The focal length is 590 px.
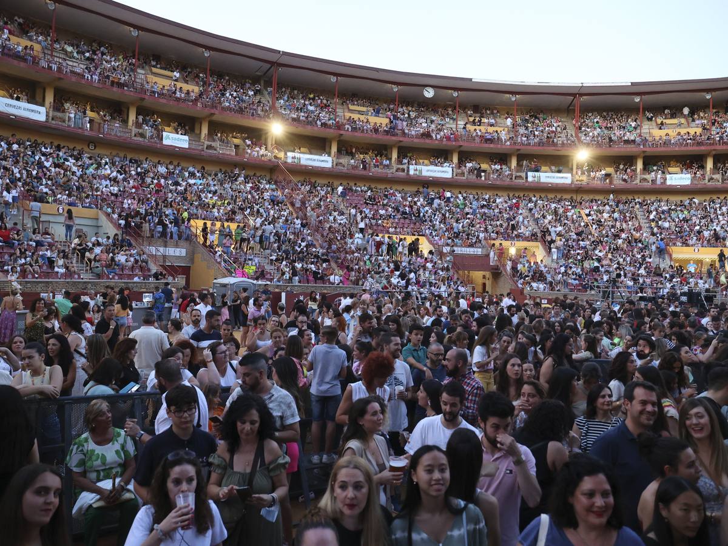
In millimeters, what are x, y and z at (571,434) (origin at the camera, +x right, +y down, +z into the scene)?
(1469, 1142, 4176)

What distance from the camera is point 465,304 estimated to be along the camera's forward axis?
19752 millimetres

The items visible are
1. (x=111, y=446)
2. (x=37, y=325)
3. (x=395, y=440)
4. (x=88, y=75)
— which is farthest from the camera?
(x=88, y=75)

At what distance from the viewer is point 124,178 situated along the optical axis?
29.4m

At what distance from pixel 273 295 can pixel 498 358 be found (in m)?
17.2

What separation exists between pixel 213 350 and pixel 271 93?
37.8 metres

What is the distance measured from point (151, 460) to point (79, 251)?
2020cm

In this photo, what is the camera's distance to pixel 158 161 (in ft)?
112

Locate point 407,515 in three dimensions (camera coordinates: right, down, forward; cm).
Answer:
(23, 129, 312)

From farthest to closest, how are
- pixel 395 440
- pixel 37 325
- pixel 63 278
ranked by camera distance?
1. pixel 63 278
2. pixel 37 325
3. pixel 395 440

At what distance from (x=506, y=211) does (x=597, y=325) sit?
2937 centimetres

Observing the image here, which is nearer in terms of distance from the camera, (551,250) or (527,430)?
(527,430)

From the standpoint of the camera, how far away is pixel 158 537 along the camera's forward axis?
3.01 meters

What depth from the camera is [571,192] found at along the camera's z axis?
43.9 m

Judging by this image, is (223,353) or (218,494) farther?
(223,353)

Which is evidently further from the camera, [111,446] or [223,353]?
[223,353]

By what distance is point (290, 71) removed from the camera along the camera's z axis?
40161 mm

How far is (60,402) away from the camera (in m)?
4.85

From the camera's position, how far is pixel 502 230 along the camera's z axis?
37.1m

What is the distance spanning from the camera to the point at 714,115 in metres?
44.4

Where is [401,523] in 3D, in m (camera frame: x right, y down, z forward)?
(0.20, 1.32, 3.10)

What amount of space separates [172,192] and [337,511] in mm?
29281

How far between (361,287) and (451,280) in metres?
5.44
